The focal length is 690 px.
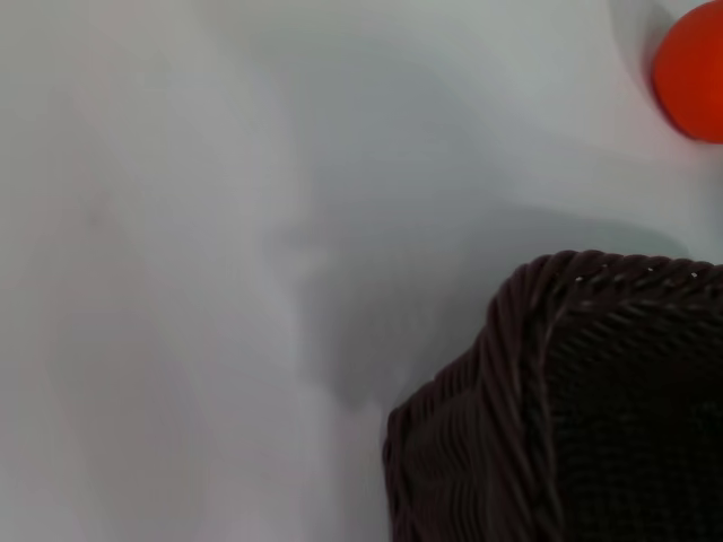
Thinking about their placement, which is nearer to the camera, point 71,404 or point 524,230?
point 71,404

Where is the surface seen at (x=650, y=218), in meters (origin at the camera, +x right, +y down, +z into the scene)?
(0.149, -0.028, 0.349)

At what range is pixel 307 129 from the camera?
0.29 m

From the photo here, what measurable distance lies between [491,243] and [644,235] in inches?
3.57

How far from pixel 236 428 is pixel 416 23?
210mm

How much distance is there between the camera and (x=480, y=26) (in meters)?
0.35

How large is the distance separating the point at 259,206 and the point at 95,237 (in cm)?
6.2

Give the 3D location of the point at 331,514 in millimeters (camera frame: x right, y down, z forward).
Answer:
(-8, 86, 248)

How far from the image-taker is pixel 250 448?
244mm

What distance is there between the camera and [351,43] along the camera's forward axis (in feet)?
1.04

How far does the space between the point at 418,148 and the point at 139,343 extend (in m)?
0.15

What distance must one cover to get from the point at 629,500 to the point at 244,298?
182 mm

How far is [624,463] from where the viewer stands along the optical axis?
29.6cm

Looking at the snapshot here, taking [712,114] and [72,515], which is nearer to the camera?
[72,515]

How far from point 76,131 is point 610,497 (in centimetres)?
25.6

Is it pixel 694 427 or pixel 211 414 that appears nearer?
pixel 211 414

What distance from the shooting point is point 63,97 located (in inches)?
10.07

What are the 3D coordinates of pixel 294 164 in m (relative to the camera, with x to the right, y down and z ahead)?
(-0.025, -0.045, 0.285)

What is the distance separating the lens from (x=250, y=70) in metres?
0.29

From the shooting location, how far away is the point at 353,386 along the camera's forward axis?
0.867 ft

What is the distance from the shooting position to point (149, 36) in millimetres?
277
